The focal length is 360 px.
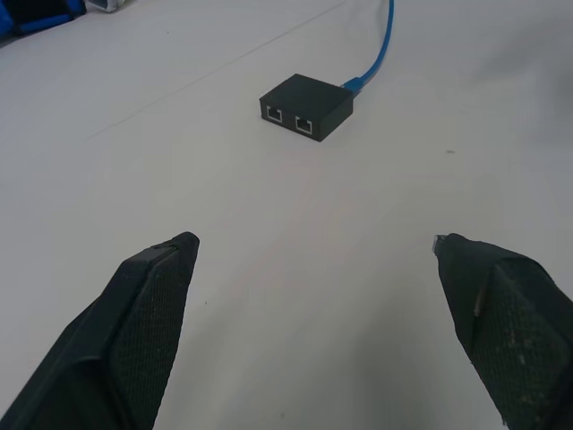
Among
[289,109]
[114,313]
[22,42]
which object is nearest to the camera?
[114,313]

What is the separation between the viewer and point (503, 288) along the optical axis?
6.8 centimetres

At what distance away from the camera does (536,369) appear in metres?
0.06

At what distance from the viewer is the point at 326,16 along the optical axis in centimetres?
39.3

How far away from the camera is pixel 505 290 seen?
0.221ft

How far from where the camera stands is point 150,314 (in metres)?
0.07

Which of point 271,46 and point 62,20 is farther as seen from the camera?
point 62,20

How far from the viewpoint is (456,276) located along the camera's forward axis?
87mm

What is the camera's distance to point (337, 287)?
0.535 feet

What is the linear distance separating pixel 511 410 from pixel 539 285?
0.03 meters

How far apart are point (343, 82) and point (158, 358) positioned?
10.61 inches

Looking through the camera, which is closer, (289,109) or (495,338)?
(495,338)

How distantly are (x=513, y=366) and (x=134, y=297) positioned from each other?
0.236 feet

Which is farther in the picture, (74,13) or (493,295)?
(74,13)

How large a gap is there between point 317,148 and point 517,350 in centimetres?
19.5

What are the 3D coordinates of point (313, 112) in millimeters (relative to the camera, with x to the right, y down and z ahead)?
(18, -70, 239)

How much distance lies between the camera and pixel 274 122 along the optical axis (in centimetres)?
26.4

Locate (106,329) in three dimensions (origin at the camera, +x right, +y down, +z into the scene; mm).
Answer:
(-31, 19, 59)

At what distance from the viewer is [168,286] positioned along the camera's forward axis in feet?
0.27

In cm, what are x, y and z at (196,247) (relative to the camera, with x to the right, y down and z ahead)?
(-2.7, 0.9, 10.6)

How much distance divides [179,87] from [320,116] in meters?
0.16

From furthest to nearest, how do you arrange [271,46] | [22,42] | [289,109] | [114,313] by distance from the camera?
[22,42]
[271,46]
[289,109]
[114,313]

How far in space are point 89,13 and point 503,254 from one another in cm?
62.1
